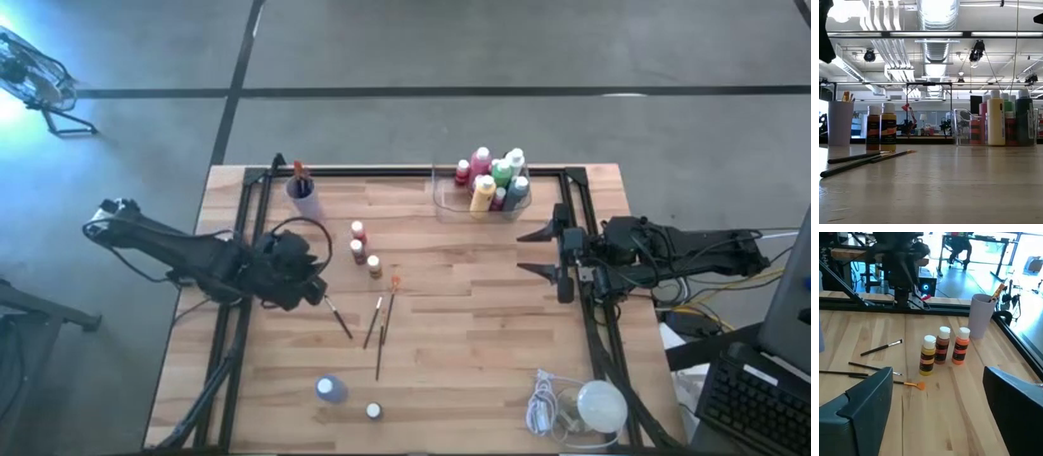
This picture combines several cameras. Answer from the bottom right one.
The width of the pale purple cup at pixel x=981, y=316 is 6.5 cm.
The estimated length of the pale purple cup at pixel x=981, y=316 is 14.4 cm.
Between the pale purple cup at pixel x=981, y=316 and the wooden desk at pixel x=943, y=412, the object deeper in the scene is the pale purple cup.
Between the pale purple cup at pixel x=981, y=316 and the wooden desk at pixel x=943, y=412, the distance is 33.7 cm.
